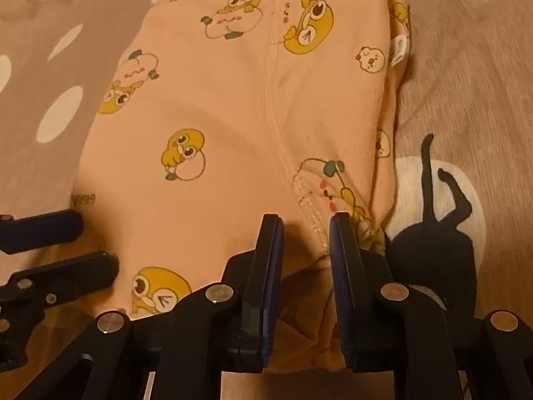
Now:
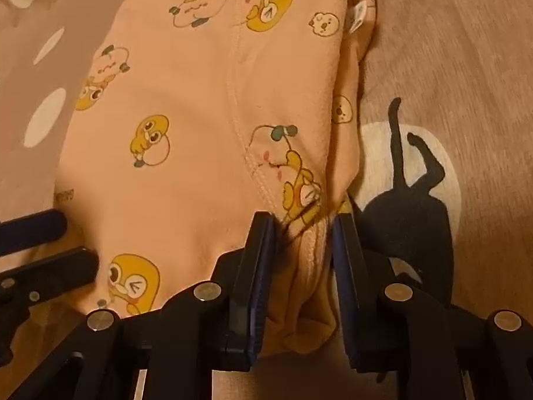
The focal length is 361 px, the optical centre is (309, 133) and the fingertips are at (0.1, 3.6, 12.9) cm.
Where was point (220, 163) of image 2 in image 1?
[257, 186]
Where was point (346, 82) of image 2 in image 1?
[386, 116]
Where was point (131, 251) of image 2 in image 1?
[160, 265]
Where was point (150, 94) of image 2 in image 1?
[180, 107]
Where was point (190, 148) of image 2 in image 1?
[227, 167]
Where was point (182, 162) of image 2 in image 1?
[219, 180]
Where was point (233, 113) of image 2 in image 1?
[274, 138]
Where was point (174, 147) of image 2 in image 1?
[210, 164]
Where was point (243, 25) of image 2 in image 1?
[280, 45]
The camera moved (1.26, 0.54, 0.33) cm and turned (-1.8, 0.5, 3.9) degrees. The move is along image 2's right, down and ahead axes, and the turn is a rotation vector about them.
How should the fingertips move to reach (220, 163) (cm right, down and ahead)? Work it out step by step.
Same point in image 1: (257, 186)
Lens distortion: small
Corrected for the turn = (257, 186) rotated by (1.8, -0.5, -3.9) degrees = (257, 178)
Disparity in x = 257 − 220 = 37 px
Pixels from centre = 257 − 309 = -52 px
Depth = (focal length × move right − pixels from centre × move ahead) / disparity = (361 × 1.26 − (-52) × 0.33) / 37 = (454.86 − (-17.16)) / 37 = 472.02 / 37 = 12.8 cm
Right of the camera = (x − centre x) × depth / focal length = (220 − 309) × 12.8 / 361 = -3.2 cm
Down from the camera = (y − centre y) × depth / focal length = (163 − 133) × 12.8 / 361 = 1.1 cm
From the fingertips = (right, down, depth) − fingertips = (-3.2, 1.1, 12.8) − (0.1, 3.6, 12.9) = (-3.3, -2.5, -0.1) cm
Between the fingers? no
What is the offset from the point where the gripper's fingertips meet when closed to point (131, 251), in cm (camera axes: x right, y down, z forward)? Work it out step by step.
Same point in image 1: (160, 265)
Lens distortion: too large to triangulate
Estimated depth ≈ 12.4 cm
Right of the camera ≈ -7.0 cm
Down from the camera ≈ 4.6 cm
From the fingertips = (right, down, depth) − fingertips = (-7.0, 4.6, 12.4) − (0.1, 3.6, 12.9) = (-7.1, 1.0, -0.5) cm
Between the fingers? no
